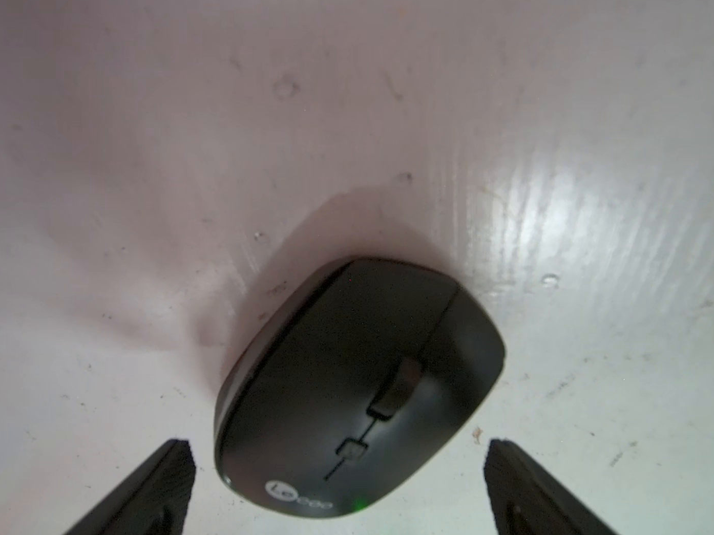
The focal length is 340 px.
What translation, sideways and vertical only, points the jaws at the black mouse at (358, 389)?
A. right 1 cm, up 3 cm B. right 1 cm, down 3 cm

A

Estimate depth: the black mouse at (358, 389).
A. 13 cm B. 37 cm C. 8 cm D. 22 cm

C

